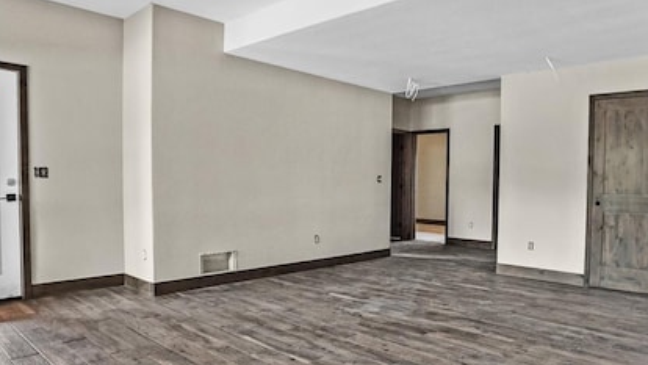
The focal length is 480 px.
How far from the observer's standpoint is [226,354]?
10.3 feet

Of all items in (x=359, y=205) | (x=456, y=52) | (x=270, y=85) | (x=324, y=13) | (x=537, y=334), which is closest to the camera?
(x=537, y=334)

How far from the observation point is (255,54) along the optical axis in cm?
531

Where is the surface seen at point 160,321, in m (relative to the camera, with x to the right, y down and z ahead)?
(-1.26, 1.10, 3.93)

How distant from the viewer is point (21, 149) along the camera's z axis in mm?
4741

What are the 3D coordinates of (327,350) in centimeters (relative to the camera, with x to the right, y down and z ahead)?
(3, 111, 317)

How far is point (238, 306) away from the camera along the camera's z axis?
437 centimetres

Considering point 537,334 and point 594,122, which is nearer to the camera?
point 537,334

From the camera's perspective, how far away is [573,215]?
5156mm

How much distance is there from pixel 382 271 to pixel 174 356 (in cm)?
329

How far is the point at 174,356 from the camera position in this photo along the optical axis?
3.15 metres

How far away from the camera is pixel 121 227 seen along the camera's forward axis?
5.29m

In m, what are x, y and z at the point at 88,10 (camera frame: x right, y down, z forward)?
(-2.25, -1.66, 5.11)

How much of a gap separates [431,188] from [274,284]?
22.4 ft

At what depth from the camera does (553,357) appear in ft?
9.43

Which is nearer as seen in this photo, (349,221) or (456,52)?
(456,52)

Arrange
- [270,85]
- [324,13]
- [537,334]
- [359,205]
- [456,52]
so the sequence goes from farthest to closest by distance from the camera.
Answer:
[359,205] > [270,85] > [456,52] > [324,13] > [537,334]

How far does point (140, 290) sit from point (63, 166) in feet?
4.52

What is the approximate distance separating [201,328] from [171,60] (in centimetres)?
264

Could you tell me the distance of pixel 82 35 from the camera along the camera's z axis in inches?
201

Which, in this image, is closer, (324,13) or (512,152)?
(324,13)

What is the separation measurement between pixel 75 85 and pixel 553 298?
5088 mm

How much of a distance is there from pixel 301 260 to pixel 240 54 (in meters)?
2.52
